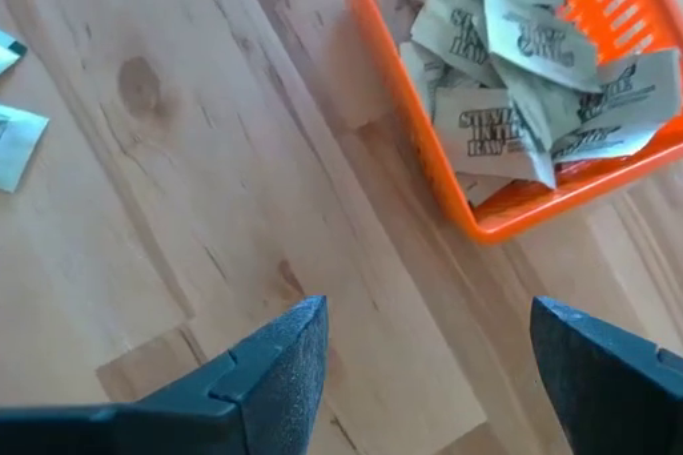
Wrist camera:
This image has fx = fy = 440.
> Depth estimate for the orange bin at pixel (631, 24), please.
18 centimetres
> Say how far the tool tip is from the sweetener packet at pixel (534, 39).
13 centimetres
> which way in the cam pic up or down so the jaws face the orange bin
Up
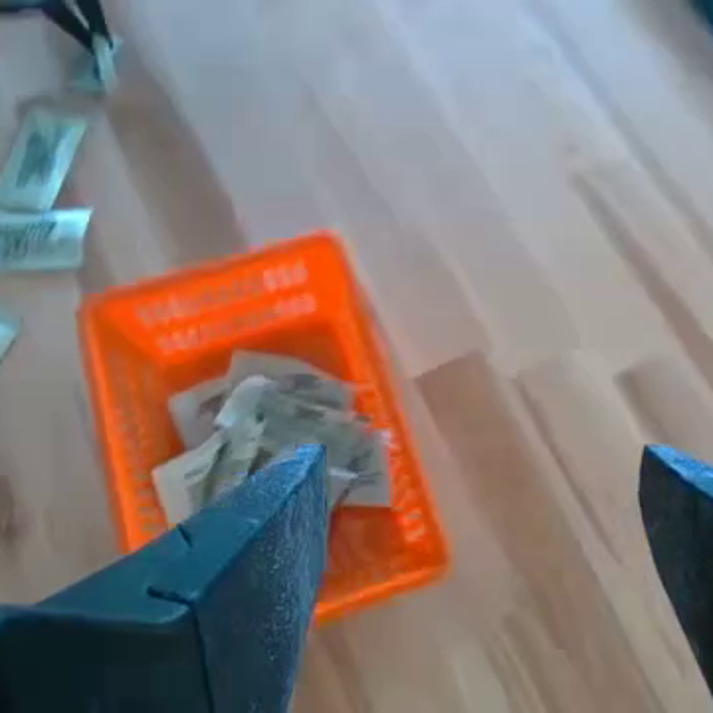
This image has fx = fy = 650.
> Depth estimate for the orange bin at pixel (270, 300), please.
30 centimetres
> Say how far the tool tip is from the sweetener packet at pixel (50, 135).
36 centimetres
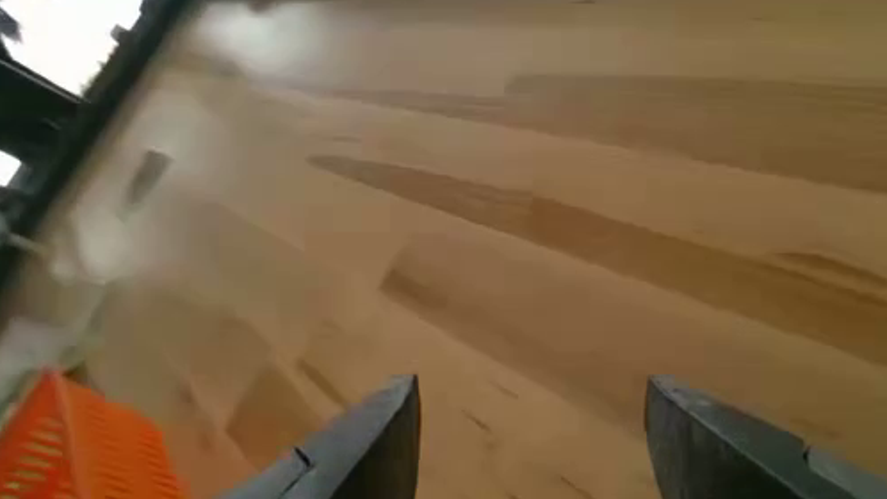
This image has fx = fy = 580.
> Depth estimate for the orange bin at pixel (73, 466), please.
21 centimetres
